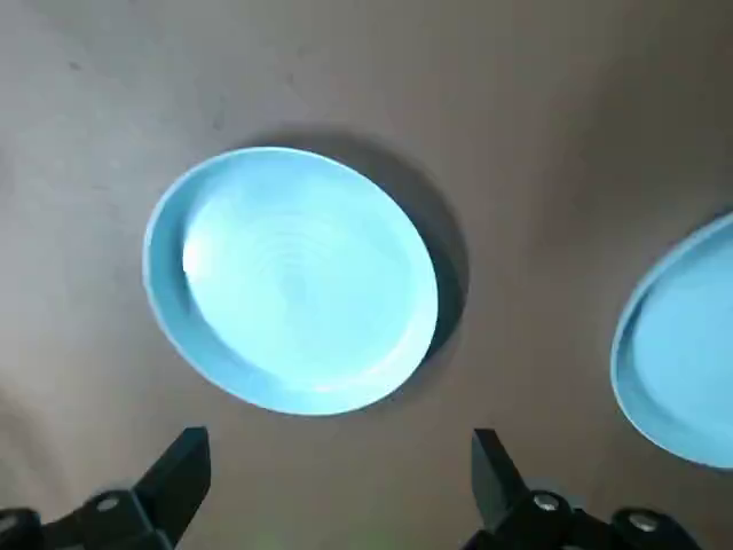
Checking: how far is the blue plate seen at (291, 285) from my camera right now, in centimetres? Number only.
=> 29.8
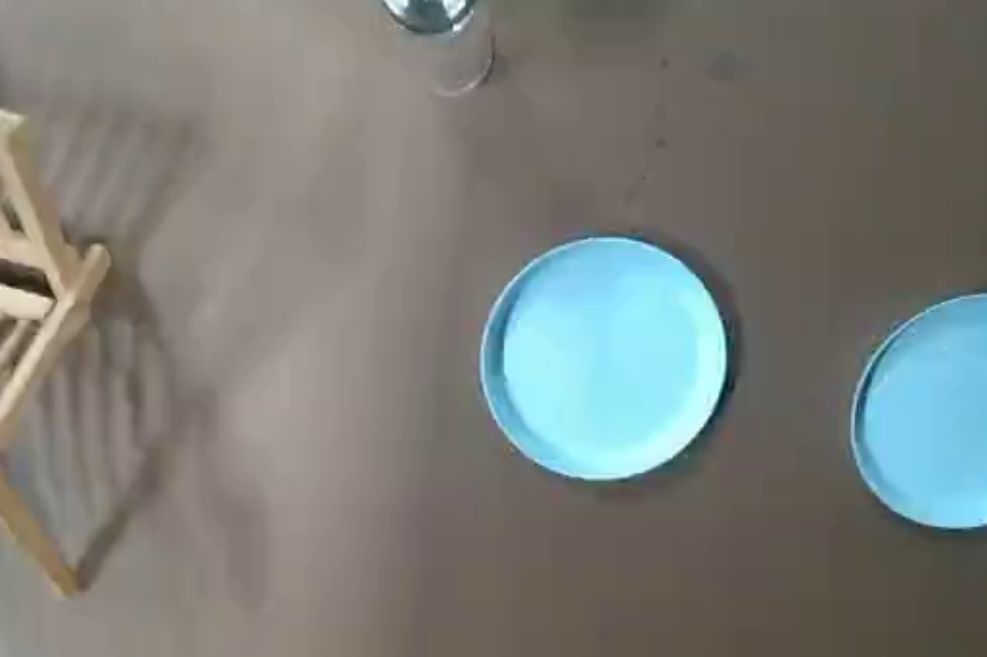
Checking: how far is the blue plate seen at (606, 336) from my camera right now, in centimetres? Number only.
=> 57.2
